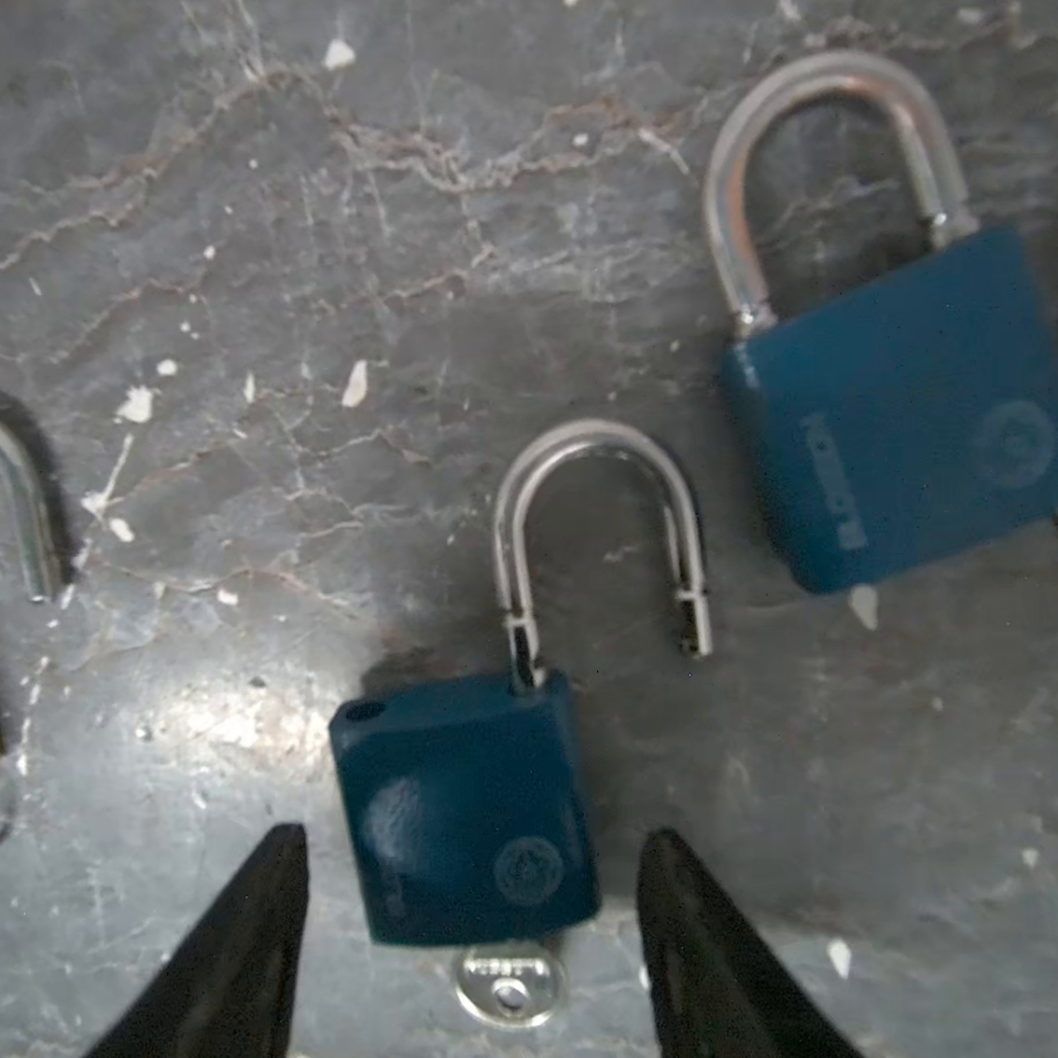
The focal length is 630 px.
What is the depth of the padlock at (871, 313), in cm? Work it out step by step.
Physical size ~ 6.3 cm
Edge pixels: (792, 63), (948, 554)
Apparent size = sqrt((948 - 792)**2 + (554 - 63)**2) = 515 px
Distance from the camera = focal length * physical size / apparent size = 630 * 6.3 / 515 = 7.7 cm
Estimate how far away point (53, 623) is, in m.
0.111
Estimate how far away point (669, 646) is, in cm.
10.0
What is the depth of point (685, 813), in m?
0.104
